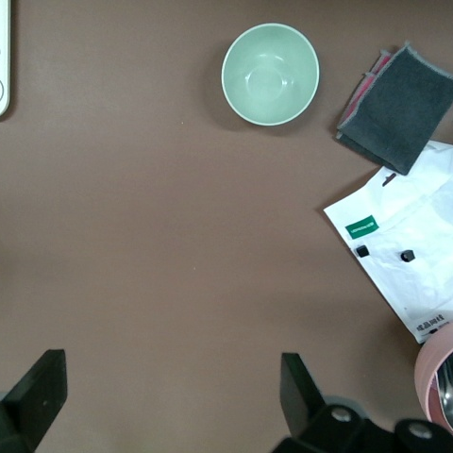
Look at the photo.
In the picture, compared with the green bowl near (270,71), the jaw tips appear lower.
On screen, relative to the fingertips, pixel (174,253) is higher.
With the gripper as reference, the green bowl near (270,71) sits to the right.
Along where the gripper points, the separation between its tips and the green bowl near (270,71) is 35.5 centimetres.
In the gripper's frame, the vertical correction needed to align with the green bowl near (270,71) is 23.2 centimetres up.
